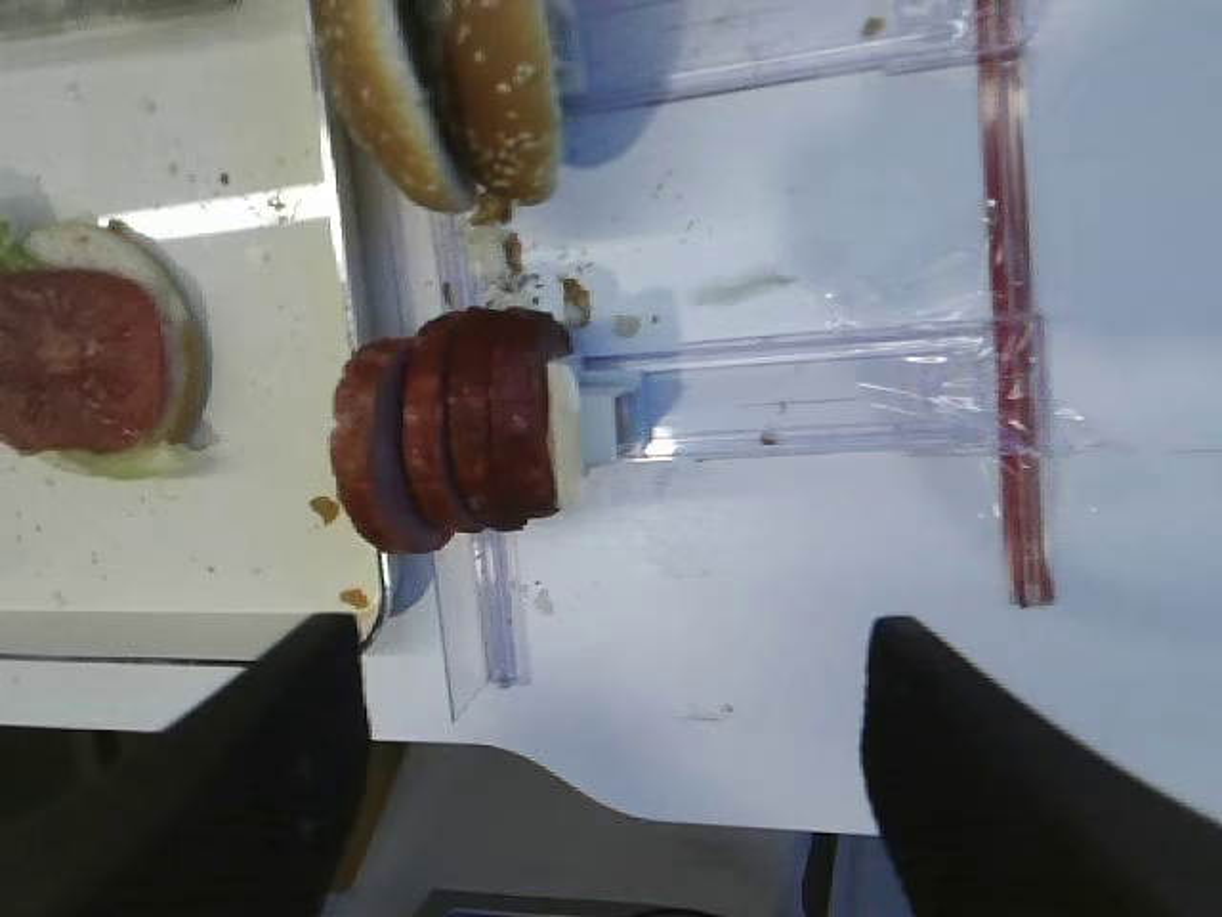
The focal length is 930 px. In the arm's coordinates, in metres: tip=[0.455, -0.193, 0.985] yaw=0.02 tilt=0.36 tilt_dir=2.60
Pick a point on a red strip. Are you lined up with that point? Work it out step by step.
Red strip: at (1020, 488)
Where the gripper would land: (785, 436)
Gap right in the picture ≈ 0.066 m
Gap up in the picture ≈ -0.011 m
Picture right, in the arm's axes = (cos(yaw), sin(yaw)) = (cos(0.02), sin(0.02)) = (1.000, 0.020)
Picture up, in the arm's axes = (-sin(yaw), cos(yaw)) = (-0.020, 1.000)
Move = gap right × picture right + gap up × picture up = 0.066 × (1.000, 0.020) + (-0.011) × (-0.020, 1.000) = (0.066, -0.010) m
Goal = tip + move = (0.455, -0.193) + (0.066, -0.010) = (0.521, -0.203) m
Length of the move = √(0.066² + (-0.010)²) = 0.067 m
Lined up (within 0.02 m)? 0.067 ≥ 0.02, so no
